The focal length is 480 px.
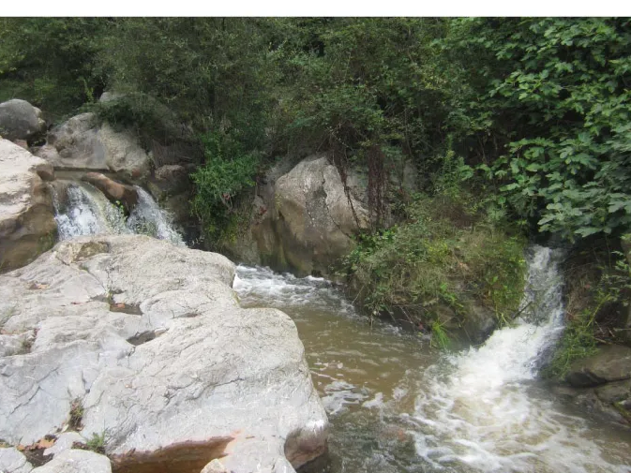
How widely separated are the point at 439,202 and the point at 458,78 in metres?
2.02

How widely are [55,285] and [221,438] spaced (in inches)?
113

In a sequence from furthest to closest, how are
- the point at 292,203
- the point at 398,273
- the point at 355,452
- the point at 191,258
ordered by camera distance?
the point at 292,203 → the point at 398,273 → the point at 191,258 → the point at 355,452

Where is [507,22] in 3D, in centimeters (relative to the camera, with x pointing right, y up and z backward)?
(280, 312, -706)

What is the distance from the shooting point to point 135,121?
423 inches

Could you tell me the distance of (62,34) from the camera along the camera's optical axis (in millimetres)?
12347

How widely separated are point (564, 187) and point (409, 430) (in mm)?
3566

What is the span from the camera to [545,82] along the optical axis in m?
6.47

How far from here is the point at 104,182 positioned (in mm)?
9230

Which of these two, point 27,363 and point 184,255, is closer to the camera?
point 27,363

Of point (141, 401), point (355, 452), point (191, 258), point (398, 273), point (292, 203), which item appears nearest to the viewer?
point (141, 401)

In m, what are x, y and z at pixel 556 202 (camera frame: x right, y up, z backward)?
(2.90, 0.41, -5.83)

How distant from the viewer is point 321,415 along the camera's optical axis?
3.76m

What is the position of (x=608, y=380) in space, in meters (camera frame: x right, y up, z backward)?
(3.05, -1.50, -5.03)

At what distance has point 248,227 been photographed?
31.4 feet

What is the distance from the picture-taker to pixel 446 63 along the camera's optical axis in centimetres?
795

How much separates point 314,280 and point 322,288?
1.26 feet

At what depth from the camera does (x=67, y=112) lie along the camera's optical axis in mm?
13199

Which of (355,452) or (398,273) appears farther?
(398,273)

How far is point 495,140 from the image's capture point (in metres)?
7.71

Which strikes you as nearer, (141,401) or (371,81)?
(141,401)

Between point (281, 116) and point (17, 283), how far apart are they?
20.6 feet

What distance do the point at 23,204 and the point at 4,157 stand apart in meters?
1.34
